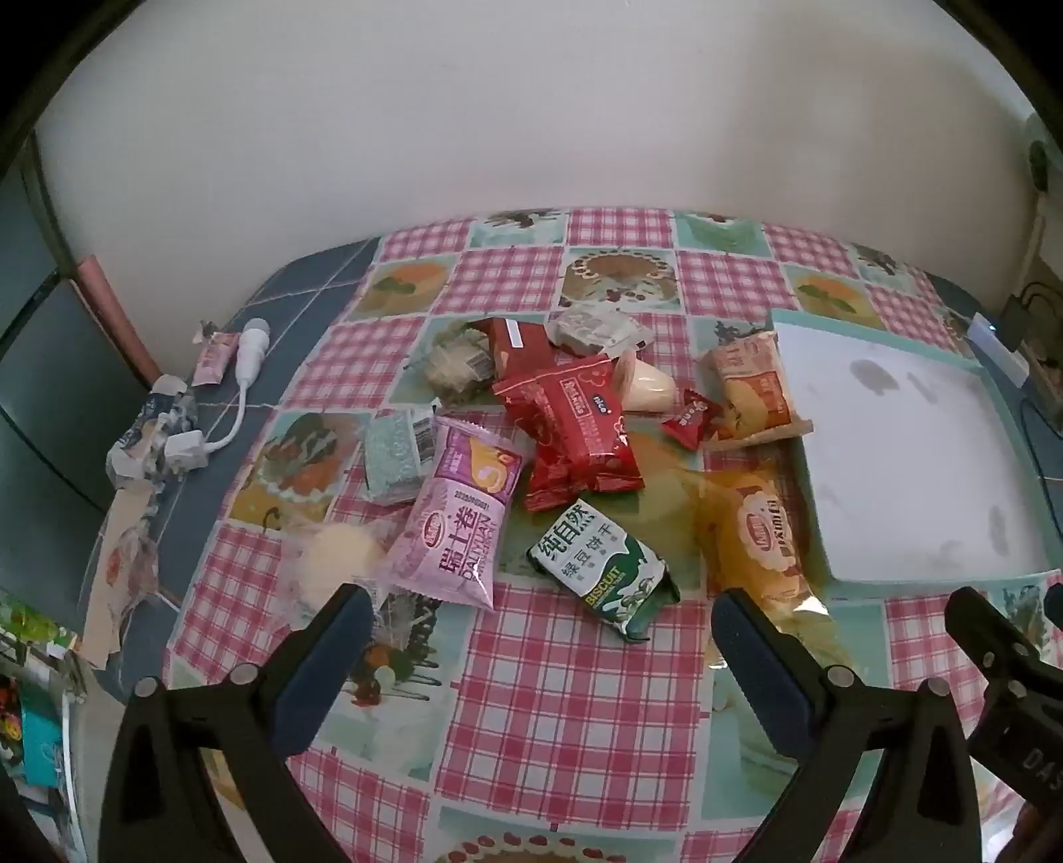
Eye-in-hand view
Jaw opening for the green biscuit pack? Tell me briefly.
Close to 4.1 cm.

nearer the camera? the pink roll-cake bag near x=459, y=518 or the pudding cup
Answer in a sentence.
It looks like the pink roll-cake bag is nearer.

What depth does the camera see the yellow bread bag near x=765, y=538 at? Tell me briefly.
Depth: 16.9 cm.

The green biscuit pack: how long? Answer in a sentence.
It's about 7.2 cm long.

